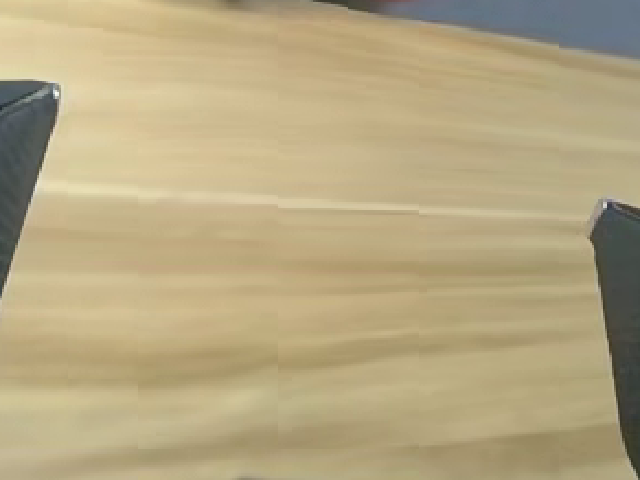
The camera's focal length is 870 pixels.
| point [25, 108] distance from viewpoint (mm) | 85 |
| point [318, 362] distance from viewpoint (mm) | 259 |
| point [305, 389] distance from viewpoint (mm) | 252 |
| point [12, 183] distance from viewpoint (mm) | 84 |
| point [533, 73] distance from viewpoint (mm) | 413 |
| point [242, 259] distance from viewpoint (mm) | 271 |
